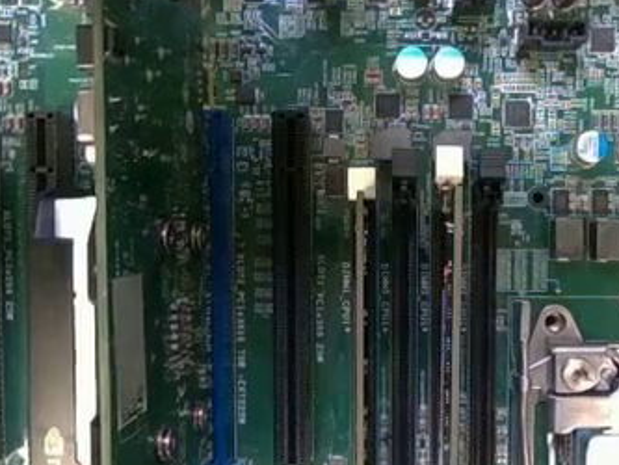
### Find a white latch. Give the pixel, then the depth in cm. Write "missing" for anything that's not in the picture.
(448, 164), 16.6 cm

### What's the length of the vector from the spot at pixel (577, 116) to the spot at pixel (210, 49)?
9.6 cm

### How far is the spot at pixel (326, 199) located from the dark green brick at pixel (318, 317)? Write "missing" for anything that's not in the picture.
missing

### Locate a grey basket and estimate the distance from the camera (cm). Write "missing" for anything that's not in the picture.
missing

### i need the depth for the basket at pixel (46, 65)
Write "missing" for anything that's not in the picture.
missing

